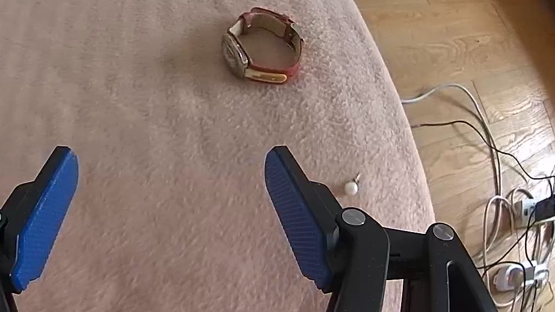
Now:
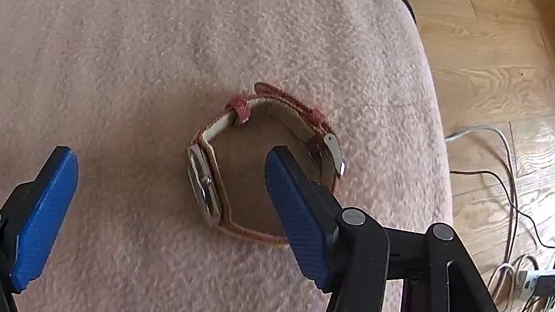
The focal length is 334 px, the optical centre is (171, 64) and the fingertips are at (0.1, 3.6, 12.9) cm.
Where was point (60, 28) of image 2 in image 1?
[131, 3]
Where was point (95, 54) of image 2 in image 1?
[158, 12]
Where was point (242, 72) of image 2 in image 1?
[243, 8]
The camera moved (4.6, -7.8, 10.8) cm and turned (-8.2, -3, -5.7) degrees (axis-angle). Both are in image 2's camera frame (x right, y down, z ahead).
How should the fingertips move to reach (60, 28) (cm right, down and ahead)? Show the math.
In image 1: (131, 3)
Lens distortion: small
Corrected for the turn = (131, 3) rotated by (8.2, 3, 5.7) degrees = (156, -51)
Parallax in x = 156 − 60 = 96 px
Pixels from centre = 156 − 171 = -15 px
Depth = (focal length × move right − pixels from centre × move ahead) / parallax = (334 × 4.6 − (-15) × 10.8) / 96 = (1536.4 − (-162)) / 96 = 1698.4 / 96 = 17.7 cm
Right of the camera ≈ -6.1 cm
Down from the camera ≈ -2.0 cm
Offset = (right, down, depth) − fingertips = (-6.1, -2.0, 17.7) − (0.1, 3.6, 12.9) = (-6.2, -5.6, 4.8) cm
Between the fingers? no
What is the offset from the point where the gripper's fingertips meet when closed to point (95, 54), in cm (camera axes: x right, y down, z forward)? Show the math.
In image 1: (158, 12)
Lens distortion: small
Corrected for the turn = (158, 12) rotated by (8.2, 3, 5.7) degrees = (183, -39)
Parallax in y = -39 − 54 = -93 px
Pixels from centre = -39 − 64 = -103 px
Depth = (focal length × move down − pixels from centre × move ahead) / parallax = (334 × (-7.8) − (-103) × 10.8) / (-93) = (-2605.2 − (-1112.4)) / (-93) = -1492.8 / (-93) = 16.1 cm
Right of the camera = (x − centre x) × depth / focal length = (95 − 171) × 16.1 / 334 = -3.7 cm
Down from the camera = (y − centre y) × depth / focal length = (54 − 64) × 16.1 / 334 = -0.5 cm
Offset = (right, down, depth) − fingertips = (-3.7, -0.5, 16.1) − (0.1, 3.6, 12.9) = (-3.8, -4.1, 3.2) cm
Between the fingers? no
